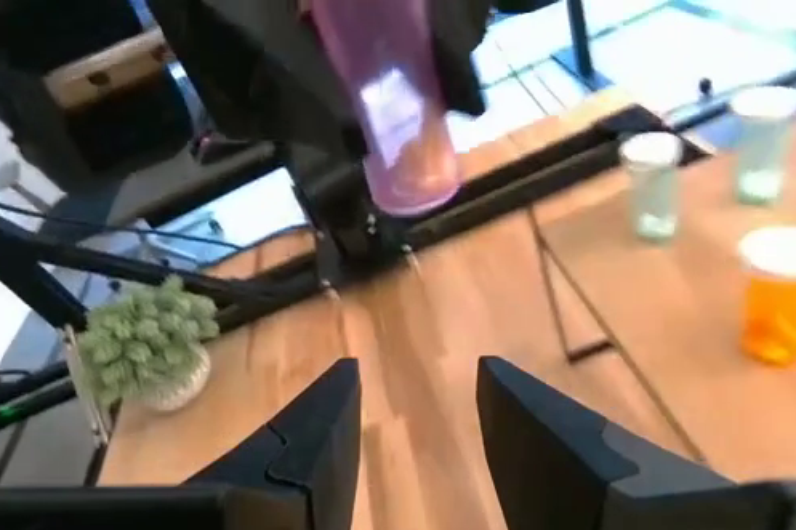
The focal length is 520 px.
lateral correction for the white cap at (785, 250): Right.
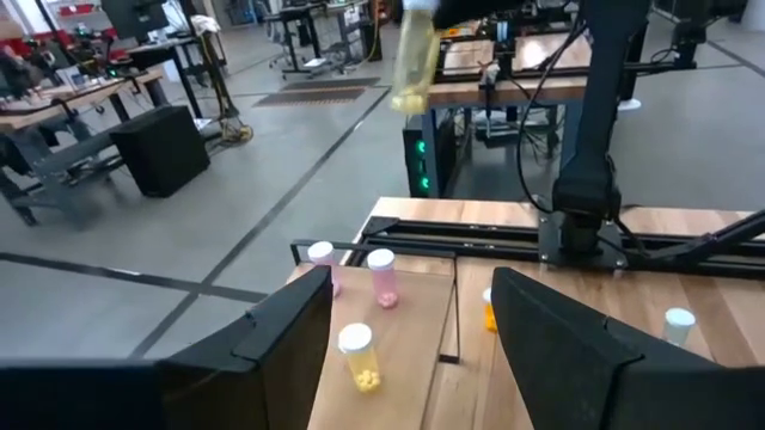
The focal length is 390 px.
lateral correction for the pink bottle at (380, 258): Left.
